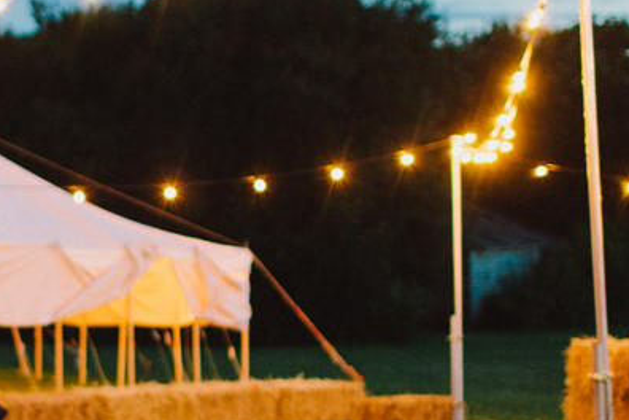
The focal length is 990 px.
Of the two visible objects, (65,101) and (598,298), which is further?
(65,101)

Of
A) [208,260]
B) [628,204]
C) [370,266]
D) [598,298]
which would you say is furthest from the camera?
[628,204]

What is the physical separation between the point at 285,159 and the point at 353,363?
6.87 m

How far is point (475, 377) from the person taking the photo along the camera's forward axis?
15.9 meters

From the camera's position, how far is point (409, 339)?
23.9m

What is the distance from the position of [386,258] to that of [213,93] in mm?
5980

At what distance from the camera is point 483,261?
28165 millimetres

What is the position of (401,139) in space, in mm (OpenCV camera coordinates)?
(2057, -1734, 25077)

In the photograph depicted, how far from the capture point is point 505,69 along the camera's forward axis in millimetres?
28982

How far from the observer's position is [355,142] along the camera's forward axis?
24.9 metres

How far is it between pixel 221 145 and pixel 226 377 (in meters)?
9.21

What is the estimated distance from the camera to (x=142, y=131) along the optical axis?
25.1 m

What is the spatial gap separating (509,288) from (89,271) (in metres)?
17.2

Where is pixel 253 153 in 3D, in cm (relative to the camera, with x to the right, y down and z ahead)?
(-153, -140, 2466)

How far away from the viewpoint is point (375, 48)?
2541 cm

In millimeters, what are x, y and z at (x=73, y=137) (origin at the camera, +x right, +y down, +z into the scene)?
(-5889, -1790, 23745)

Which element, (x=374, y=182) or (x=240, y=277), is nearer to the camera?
(x=240, y=277)

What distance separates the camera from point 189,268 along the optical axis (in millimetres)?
11449

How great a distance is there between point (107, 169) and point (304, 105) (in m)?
5.10

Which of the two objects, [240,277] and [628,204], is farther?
[628,204]

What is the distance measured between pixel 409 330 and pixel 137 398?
1456 centimetres

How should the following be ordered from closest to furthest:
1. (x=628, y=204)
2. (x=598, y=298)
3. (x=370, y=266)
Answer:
1. (x=598, y=298)
2. (x=370, y=266)
3. (x=628, y=204)

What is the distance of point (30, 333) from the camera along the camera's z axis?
24713 millimetres
